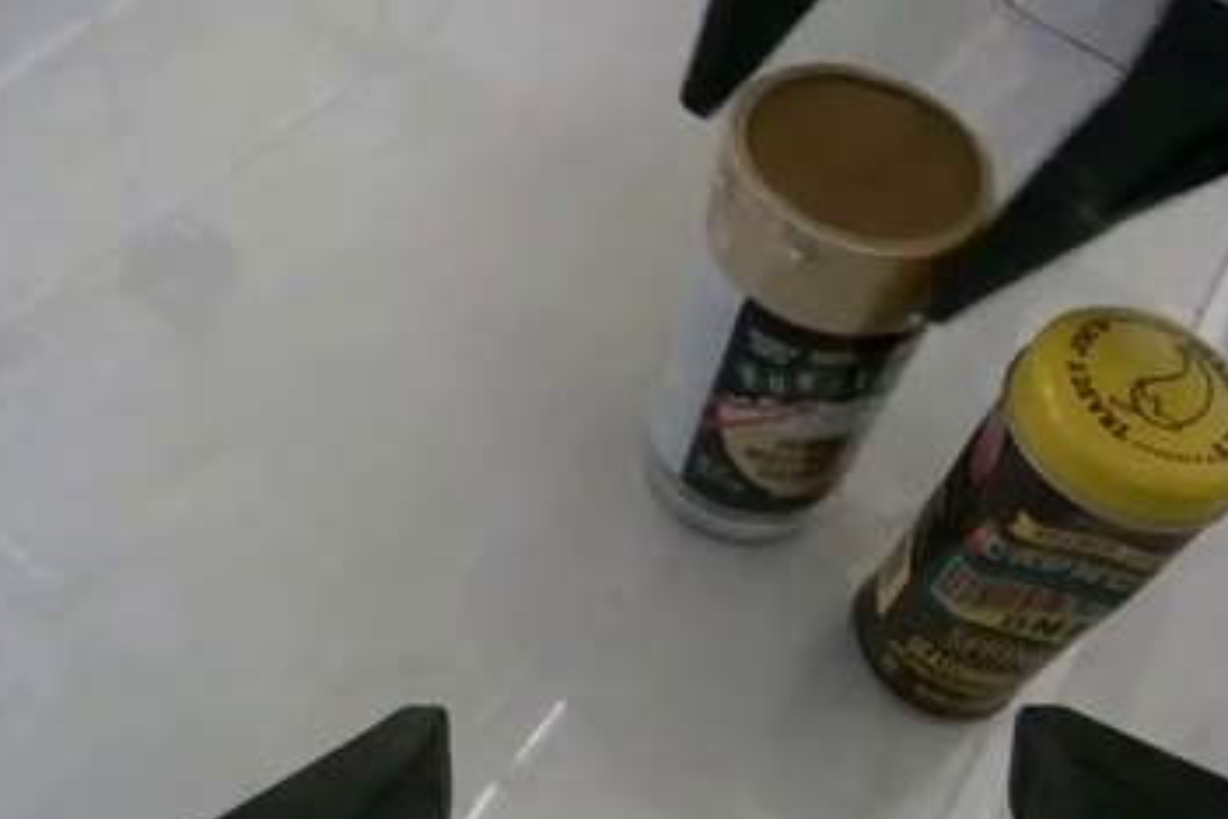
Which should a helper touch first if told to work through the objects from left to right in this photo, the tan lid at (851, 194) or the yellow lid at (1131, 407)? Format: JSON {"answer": "the tan lid"}
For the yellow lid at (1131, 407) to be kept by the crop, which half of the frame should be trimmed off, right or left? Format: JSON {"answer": "left"}
